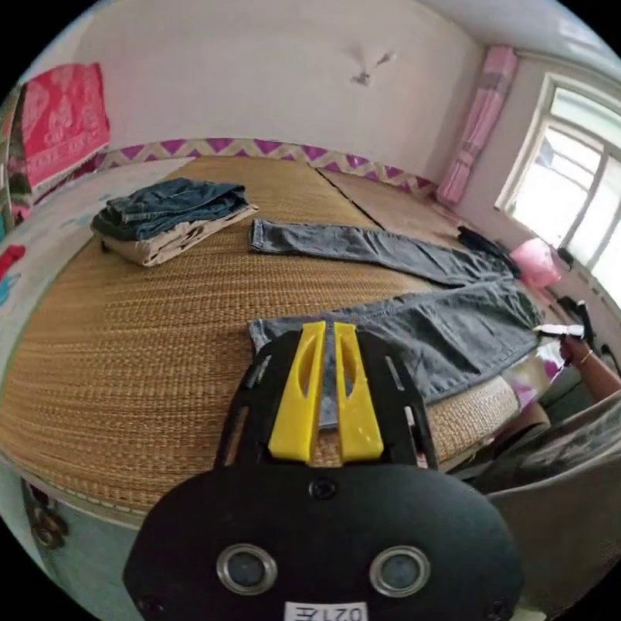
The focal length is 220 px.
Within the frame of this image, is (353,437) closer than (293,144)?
Yes

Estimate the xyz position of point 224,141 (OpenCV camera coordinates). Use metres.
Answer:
(-0.691, -1.300, 1.323)

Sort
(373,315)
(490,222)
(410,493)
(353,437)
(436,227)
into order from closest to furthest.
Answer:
(410,493) < (353,437) < (373,315) < (436,227) < (490,222)

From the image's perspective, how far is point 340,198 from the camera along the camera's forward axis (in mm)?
907

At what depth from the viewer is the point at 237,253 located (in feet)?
1.40

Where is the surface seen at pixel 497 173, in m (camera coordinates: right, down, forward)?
(1.553, -1.206, 1.182)

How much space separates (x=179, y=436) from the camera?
0.18 m

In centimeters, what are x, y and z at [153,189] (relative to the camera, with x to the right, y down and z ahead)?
(-44.0, -33.3, 46.0)

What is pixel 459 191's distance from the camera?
157.1 cm

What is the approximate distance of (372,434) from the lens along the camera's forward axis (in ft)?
0.20

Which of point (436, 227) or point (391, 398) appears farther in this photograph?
point (436, 227)

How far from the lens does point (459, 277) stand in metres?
0.56

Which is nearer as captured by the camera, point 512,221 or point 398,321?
point 398,321

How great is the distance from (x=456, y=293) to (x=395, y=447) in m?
0.55

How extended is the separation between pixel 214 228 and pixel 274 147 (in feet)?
4.80

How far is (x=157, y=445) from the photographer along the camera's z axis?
0.17 m

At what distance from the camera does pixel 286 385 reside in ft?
0.27

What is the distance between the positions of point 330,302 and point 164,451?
313 mm

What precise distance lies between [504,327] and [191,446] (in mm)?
702

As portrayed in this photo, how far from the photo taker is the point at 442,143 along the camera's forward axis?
4.841ft

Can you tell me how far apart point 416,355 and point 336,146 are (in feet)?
6.14

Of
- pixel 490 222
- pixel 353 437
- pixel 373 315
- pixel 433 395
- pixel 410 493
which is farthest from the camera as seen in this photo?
pixel 490 222

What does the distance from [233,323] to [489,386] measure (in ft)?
1.43
